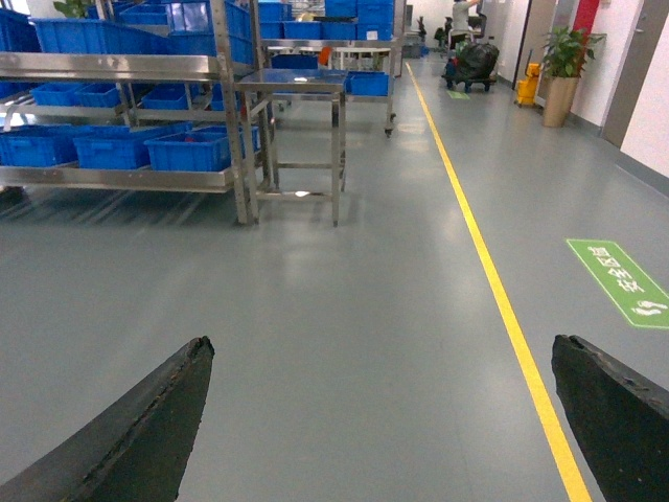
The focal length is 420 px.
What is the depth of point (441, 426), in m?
1.264
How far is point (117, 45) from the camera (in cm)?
202.0
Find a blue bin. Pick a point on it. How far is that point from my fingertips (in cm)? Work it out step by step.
Where the fingertips would meet: pixel (377, 354), depth ~ 10.1 cm
Blue bin: pixel (201, 152), depth ~ 211.5 cm
Forward = object depth - fingertip depth = 211.5 - 10.1 = 201.4 cm
Right of the fingertips ~ -70.8 cm
Down from the fingertips ~ -56.5 cm
Distance = sqrt(forward**2 + right**2 + down**2) = sqrt(201.4**2 + (-70.8)**2 + (-56.5)**2) = 220.8 cm
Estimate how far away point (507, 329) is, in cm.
165.2
